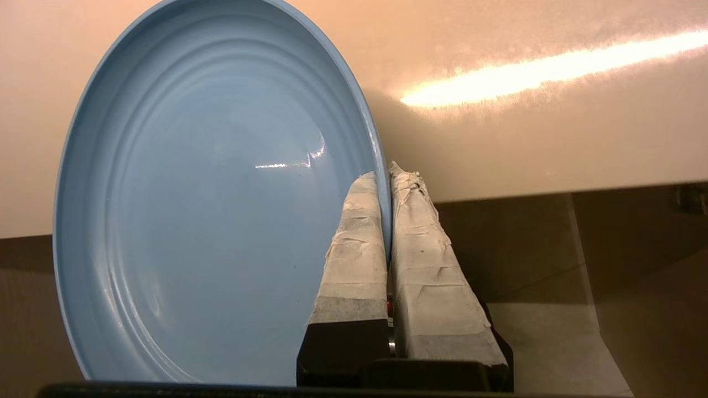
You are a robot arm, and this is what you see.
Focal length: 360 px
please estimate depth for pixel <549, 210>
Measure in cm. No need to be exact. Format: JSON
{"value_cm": 98}
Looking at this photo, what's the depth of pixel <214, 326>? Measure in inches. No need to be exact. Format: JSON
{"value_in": 7}
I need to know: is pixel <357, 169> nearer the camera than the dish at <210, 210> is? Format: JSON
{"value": true}
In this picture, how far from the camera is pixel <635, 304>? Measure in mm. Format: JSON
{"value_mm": 499}
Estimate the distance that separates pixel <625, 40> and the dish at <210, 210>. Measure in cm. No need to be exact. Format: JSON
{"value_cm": 22}
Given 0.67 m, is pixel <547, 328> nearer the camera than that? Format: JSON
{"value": false}
